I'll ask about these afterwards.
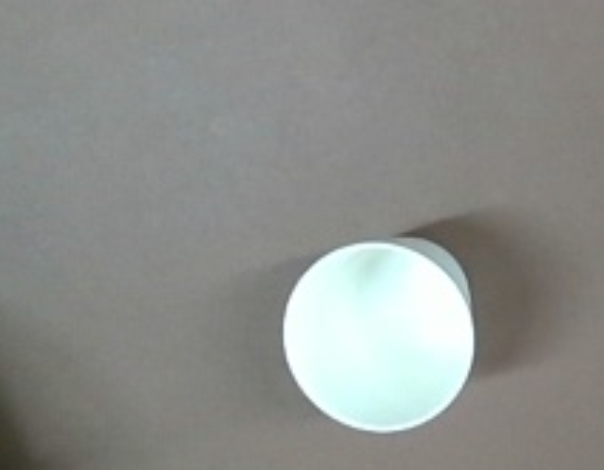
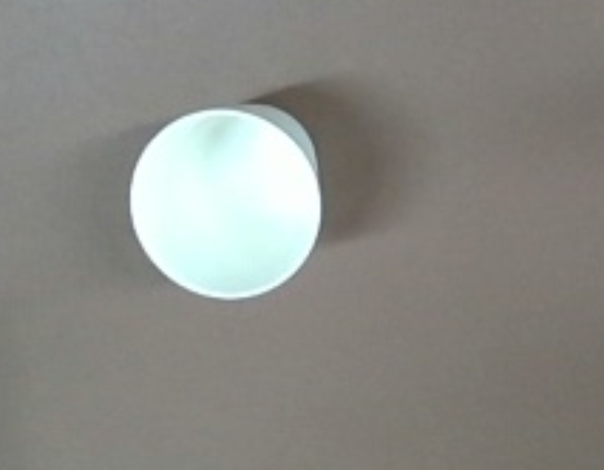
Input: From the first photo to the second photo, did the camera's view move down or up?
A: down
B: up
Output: A
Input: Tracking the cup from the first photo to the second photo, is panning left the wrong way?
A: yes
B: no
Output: B
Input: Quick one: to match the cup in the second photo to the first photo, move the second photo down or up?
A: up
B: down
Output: B
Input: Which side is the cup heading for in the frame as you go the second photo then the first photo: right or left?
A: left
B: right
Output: B
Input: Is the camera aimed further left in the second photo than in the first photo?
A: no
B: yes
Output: A
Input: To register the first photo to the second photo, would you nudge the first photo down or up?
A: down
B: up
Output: B
